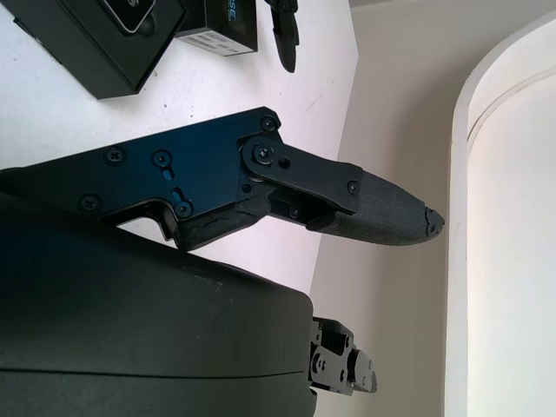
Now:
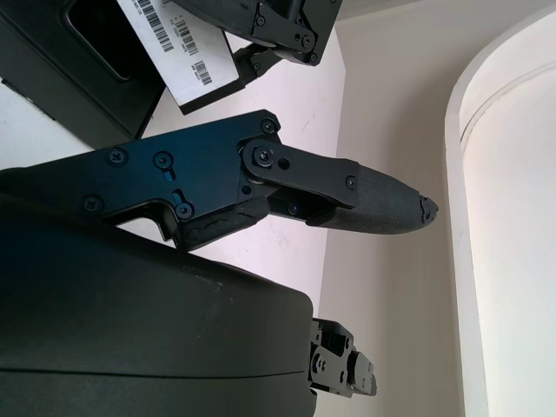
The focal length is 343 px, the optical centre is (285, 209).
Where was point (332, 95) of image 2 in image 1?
[343, 81]
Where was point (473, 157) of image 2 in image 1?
[478, 153]
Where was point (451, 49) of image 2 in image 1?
[468, 43]
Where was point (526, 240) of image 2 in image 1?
[524, 238]
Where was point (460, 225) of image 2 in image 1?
[457, 217]
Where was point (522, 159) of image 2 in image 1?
[528, 158]
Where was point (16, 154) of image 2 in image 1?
[23, 92]
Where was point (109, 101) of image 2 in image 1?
[113, 49]
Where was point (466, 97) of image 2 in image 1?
[478, 91]
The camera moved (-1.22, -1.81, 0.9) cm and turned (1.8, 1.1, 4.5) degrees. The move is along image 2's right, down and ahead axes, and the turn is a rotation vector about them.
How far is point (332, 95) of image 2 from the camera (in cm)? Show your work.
Same point in image 1: (343, 81)
Lens distortion: small
Corrected for the turn = (343, 81) rotated by (-1.8, -1.1, -4.5) degrees = (326, 90)
Disparity in x = 326 - 332 = -6 px, too small to triangulate
Depth: about 78.4 cm
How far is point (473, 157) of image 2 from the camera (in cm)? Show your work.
Same point in image 1: (478, 153)
Lens distortion: small
Corrected for the turn = (478, 153) rotated by (-1.8, -1.1, -4.5) degrees = (464, 150)
Disparity in x = 464 - 473 = -9 px, too small to triangulate
Depth: about 71.7 cm
